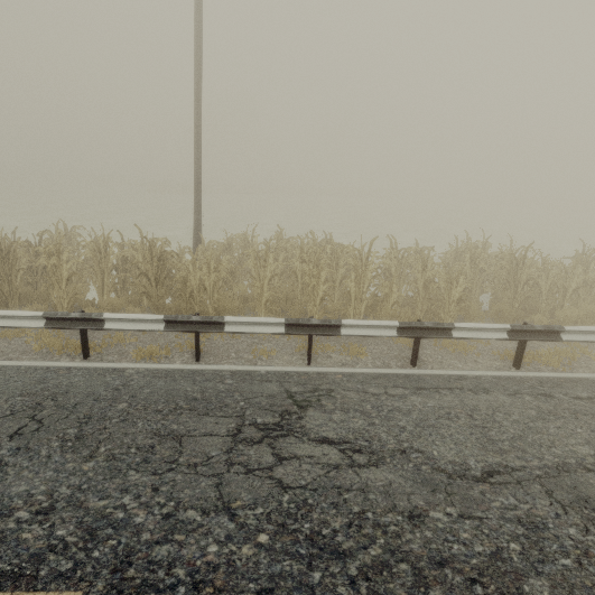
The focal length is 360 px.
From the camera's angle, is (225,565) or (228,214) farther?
(228,214)

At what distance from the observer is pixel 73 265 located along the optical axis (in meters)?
10.0

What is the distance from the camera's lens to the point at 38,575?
2.84 metres

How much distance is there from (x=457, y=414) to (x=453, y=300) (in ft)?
12.0

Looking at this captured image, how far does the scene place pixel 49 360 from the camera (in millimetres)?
6231

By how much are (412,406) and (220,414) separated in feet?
9.13

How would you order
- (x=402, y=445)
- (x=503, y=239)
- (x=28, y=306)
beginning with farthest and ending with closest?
1. (x=503, y=239)
2. (x=28, y=306)
3. (x=402, y=445)

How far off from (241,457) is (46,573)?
1.90m

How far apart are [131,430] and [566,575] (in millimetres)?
4527

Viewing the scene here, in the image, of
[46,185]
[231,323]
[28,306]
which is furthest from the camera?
[46,185]

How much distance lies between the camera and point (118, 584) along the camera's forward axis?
283 centimetres

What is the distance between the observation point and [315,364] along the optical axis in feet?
22.0

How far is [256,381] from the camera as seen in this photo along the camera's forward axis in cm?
580

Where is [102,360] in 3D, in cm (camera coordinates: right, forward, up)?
(-352, 638, -112)

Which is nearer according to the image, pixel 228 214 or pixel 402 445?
pixel 402 445

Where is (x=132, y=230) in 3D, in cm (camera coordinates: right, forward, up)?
(-1103, 2327, 452)

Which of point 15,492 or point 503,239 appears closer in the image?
point 15,492

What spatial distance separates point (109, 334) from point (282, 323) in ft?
12.3

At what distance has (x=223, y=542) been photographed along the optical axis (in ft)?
10.5

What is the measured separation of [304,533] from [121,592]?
1.51m

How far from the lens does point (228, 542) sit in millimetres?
3217

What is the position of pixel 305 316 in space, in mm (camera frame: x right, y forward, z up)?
(178, 9067, -458)
